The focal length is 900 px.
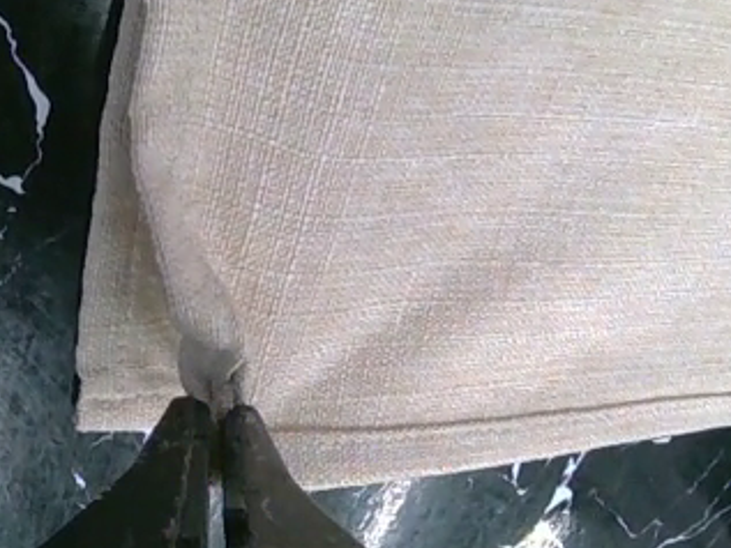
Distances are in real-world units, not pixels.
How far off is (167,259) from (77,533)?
0.055 meters

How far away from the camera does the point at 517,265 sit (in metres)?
0.167

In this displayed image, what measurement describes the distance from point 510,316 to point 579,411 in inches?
1.80

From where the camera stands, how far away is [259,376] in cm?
15.4

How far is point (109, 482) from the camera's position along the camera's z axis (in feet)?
0.324

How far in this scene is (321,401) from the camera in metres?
0.167

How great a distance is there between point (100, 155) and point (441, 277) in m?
0.062

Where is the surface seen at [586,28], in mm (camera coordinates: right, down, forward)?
(33, -37, 144)

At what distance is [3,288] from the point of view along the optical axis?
0.449ft

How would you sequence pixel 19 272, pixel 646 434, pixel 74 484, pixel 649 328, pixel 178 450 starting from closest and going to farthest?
pixel 178 450 < pixel 19 272 < pixel 74 484 < pixel 649 328 < pixel 646 434

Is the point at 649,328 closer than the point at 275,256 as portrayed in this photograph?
No

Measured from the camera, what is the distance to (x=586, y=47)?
14.6 cm

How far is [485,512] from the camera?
235mm

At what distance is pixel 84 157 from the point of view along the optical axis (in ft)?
0.430

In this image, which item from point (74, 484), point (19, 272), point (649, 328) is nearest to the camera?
point (19, 272)

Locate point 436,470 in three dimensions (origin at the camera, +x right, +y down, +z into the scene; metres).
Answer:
(0.015, 0.043, 0.197)

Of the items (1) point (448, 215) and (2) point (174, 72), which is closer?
(2) point (174, 72)

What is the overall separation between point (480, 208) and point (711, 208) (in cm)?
5.3

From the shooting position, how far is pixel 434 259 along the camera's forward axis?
0.156 meters

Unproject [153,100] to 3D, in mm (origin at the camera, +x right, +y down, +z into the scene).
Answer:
(-29, -24, 120)

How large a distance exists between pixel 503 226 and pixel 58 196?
0.075 m

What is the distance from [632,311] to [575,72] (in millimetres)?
61

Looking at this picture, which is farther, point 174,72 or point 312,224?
point 312,224
